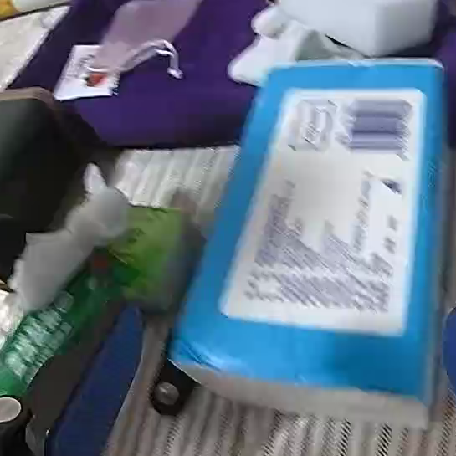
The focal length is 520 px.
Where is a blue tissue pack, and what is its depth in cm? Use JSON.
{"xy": [311, 309], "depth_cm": 17.1}
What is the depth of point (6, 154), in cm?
27.9
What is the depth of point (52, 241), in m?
0.253
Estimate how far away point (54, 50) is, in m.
0.407
